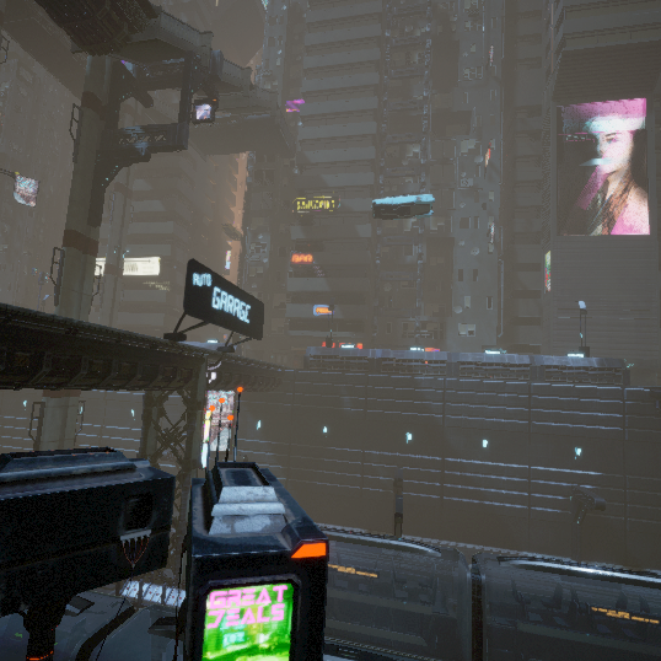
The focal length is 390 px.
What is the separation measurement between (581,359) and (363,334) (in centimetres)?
1946

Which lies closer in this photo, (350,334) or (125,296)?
(350,334)

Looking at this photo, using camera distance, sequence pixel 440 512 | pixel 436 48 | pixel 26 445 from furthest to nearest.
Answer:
pixel 436 48
pixel 26 445
pixel 440 512

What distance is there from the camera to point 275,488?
4.87 metres

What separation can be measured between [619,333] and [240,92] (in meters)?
41.8

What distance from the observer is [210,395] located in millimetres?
33654

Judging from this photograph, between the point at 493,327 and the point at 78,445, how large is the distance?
42755 mm

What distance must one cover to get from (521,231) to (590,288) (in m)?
9.53

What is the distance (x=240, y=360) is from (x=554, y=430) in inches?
899

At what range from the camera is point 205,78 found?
26.9m

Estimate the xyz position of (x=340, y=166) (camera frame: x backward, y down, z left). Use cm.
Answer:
(-4554, -1855, -109)

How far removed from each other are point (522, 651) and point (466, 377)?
19.5 m

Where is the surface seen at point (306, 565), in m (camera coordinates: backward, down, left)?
(-3.26, 2.01, 0.21)

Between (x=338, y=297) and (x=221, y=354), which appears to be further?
(x=338, y=297)

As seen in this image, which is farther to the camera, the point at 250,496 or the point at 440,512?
the point at 440,512

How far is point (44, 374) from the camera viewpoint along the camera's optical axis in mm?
10834

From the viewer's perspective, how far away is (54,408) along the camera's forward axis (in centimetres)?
2221

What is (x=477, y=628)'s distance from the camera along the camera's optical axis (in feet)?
43.2

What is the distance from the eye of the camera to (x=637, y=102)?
44.4 meters

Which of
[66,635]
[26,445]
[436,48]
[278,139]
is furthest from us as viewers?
[436,48]

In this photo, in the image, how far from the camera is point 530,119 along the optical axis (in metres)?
46.8

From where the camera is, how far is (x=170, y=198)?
2077 inches

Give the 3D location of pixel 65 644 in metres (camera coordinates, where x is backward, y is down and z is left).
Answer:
(-9.75, 8.25, 6.97)
